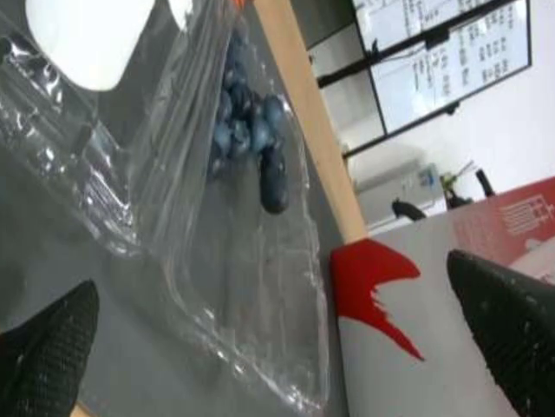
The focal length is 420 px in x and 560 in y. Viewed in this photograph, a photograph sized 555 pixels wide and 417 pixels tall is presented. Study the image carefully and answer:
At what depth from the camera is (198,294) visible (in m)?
0.21

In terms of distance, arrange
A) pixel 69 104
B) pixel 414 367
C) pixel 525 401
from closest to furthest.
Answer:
pixel 525 401, pixel 69 104, pixel 414 367

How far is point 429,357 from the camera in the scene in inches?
15.97

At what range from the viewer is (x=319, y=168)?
0.61 m

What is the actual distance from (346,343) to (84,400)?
366 mm

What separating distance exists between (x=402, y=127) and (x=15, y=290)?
2995 millimetres

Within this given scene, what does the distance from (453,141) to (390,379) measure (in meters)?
2.81

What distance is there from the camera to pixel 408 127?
115.64 inches

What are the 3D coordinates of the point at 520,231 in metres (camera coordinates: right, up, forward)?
(0.229, -0.017, 0.419)

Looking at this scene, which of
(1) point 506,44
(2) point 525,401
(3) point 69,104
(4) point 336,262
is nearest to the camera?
(2) point 525,401

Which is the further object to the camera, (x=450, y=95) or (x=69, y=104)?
(x=450, y=95)

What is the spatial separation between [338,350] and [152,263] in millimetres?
317

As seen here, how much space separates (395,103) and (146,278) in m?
2.85

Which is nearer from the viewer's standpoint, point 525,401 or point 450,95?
point 525,401

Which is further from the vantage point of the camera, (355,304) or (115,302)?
(355,304)

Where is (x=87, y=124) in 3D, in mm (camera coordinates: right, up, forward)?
(-73, 24, 156)

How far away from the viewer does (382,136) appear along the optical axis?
3.02 meters

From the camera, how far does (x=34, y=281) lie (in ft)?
0.40

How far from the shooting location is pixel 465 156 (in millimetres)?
3032

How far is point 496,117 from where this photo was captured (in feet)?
9.39

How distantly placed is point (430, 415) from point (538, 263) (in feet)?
0.43

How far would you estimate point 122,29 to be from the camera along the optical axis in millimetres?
164

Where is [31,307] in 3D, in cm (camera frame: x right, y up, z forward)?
(-7.5, -2.3, 12.0)
